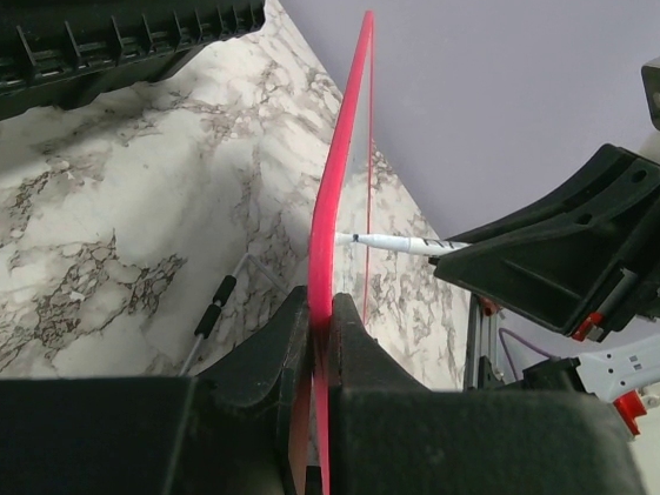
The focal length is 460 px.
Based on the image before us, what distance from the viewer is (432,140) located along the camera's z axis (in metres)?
0.831

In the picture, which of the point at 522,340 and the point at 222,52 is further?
the point at 522,340

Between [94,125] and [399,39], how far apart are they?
0.587 m

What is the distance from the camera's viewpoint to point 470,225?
2.882 feet

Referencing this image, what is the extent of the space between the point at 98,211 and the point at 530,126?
704 millimetres

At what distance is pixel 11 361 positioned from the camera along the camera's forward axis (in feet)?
0.756

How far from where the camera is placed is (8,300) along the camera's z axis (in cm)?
24.2

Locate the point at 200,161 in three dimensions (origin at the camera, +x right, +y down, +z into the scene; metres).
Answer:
(-0.118, -0.078, 0.421)

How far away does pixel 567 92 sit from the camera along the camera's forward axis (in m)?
0.736

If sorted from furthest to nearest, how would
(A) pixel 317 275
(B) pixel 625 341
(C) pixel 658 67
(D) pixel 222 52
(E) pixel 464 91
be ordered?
(B) pixel 625 341 > (E) pixel 464 91 > (D) pixel 222 52 > (C) pixel 658 67 > (A) pixel 317 275

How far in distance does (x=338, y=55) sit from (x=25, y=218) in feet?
2.185

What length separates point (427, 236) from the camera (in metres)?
0.833

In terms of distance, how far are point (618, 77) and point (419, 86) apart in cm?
31.0

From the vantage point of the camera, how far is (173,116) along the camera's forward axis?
0.420 m

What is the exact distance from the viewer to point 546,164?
31.21 inches

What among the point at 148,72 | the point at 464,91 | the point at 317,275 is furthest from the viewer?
the point at 464,91

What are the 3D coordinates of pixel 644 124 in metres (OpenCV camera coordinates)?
(0.503, -0.198, 0.720)

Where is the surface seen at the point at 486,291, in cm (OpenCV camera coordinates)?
(8.9, 2.5, 25.9)

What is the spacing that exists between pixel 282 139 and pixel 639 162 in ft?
1.338

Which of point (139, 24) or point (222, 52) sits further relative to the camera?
point (222, 52)

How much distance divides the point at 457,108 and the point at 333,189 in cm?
73.1

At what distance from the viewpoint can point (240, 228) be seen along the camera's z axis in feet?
1.383

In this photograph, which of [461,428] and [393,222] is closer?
[461,428]
